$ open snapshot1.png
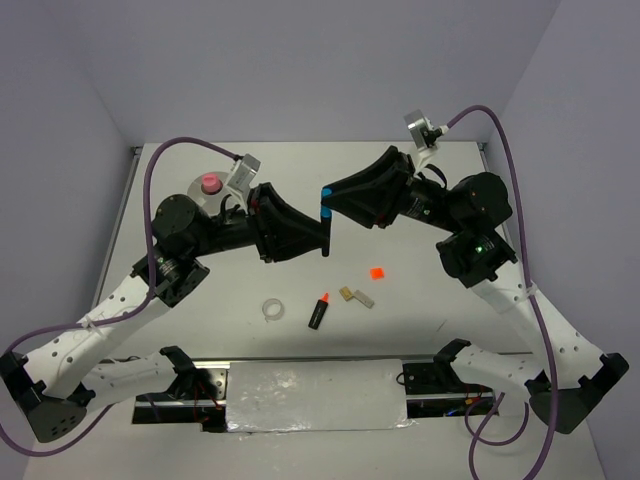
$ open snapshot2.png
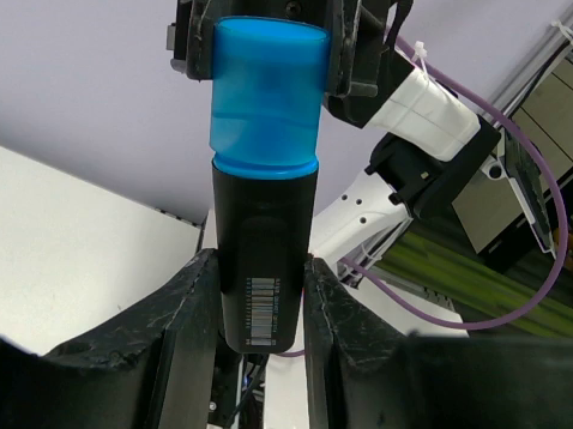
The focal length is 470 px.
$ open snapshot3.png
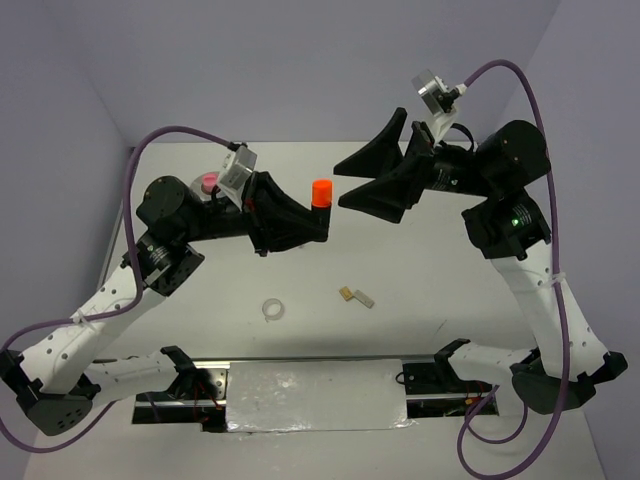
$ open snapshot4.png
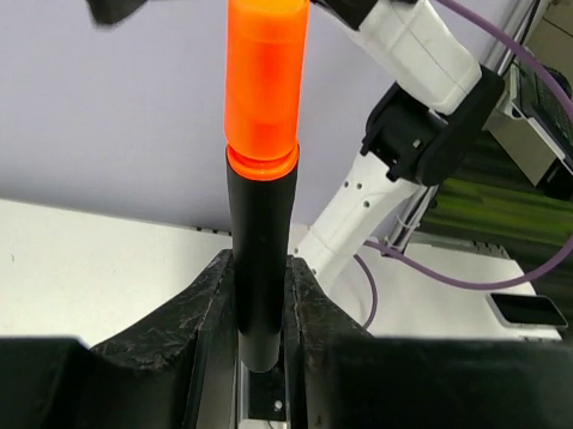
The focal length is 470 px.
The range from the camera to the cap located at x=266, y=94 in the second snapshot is 10.6 cm.
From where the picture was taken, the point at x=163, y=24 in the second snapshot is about 65.1 cm away.
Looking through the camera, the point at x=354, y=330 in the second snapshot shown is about 8.6 cm away.
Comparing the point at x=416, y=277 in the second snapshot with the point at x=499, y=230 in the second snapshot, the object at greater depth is the point at x=499, y=230 in the second snapshot.
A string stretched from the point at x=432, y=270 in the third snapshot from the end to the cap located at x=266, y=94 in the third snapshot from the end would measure 293.9 cm.
